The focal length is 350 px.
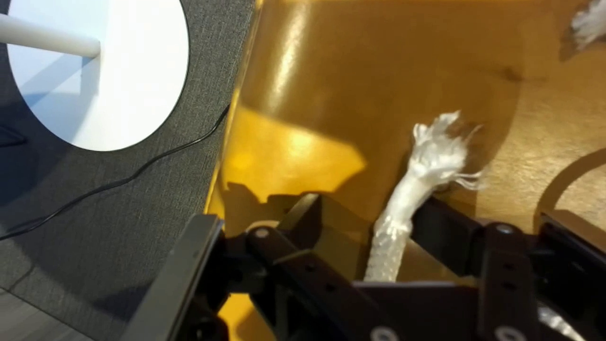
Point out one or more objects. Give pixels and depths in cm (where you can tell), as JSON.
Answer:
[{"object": "white braided rope", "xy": [391, 237]}, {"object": "tan leather chair seat", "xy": [416, 62], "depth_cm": 15.2}]

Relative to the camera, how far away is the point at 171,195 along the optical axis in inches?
40.71

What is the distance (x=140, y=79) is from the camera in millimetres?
996

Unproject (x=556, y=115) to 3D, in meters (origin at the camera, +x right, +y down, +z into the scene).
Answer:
(0.107, -0.023, 0.147)

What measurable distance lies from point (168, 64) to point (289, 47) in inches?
36.58

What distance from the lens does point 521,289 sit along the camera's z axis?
0.266 ft

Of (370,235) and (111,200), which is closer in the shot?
(370,235)

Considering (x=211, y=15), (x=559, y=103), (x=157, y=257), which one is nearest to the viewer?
(x=559, y=103)

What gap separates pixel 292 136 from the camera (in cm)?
16.2

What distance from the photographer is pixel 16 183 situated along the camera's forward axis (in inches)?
45.77

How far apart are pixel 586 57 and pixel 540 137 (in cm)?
3.6

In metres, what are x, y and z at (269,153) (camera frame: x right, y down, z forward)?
(-0.016, -0.008, 0.165)

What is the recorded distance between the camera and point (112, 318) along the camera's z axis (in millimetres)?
1158

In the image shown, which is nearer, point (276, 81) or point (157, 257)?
point (276, 81)

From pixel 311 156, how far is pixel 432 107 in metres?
0.058

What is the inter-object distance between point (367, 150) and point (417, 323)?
0.091 m

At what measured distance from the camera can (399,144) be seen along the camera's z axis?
0.517 ft

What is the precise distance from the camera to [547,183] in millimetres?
152
